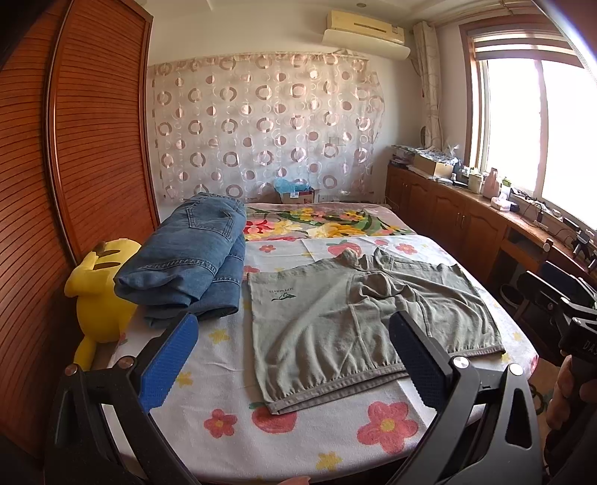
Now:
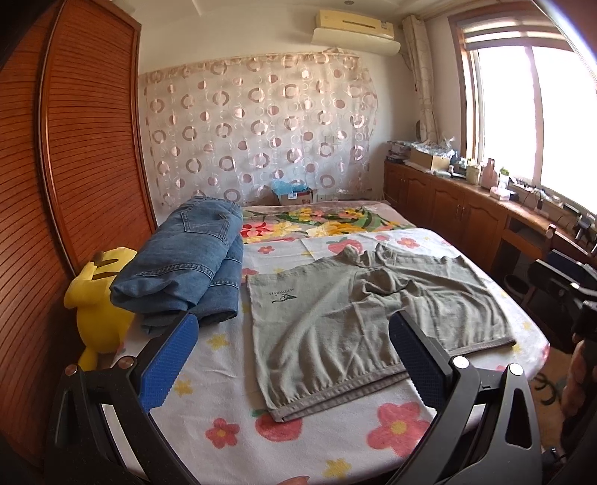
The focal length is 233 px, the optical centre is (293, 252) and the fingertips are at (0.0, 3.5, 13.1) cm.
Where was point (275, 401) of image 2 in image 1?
[272, 395]
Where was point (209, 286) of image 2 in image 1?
[212, 282]
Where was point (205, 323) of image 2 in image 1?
[207, 317]
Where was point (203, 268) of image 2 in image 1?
[207, 264]
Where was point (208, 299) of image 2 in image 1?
[211, 294]
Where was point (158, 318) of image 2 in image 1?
[161, 310]
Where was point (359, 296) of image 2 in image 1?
[356, 298]
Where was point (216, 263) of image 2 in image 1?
[220, 260]
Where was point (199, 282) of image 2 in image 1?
[203, 278]
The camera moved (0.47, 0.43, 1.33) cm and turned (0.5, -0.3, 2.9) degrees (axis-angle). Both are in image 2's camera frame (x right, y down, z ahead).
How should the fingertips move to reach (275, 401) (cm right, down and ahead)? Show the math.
In image 1: (272, 395)
Lens distortion: too large to triangulate
Depth ≈ 20.5 cm
Right of the camera ≈ -1.9 cm
Down from the camera ≈ 15.5 cm
Offset = (right, down, depth) - fingertips = (-1.9, 15.5, 20.5) - (0.0, 3.5, 13.1) = (-1.9, 12.0, 7.4) cm
Between the fingers? no
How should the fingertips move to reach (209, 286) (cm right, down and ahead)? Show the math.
In image 1: (212, 282)
Lens distortion: small
Without the rotation = (212, 282) rotated by (-0.5, 0.3, -2.9) degrees = (215, 288)
Disparity in x = 215 - 209 = 6 px, too small to triangulate
Depth ≈ 32.1 cm
Right of the camera ≈ -12.2 cm
Down from the camera ≈ 5.0 cm
Offset = (right, down, depth) - fingertips = (-12.2, 5.0, 32.1) - (0.0, 3.5, 13.1) = (-12.2, 1.5, 19.0) cm
Between the fingers? no
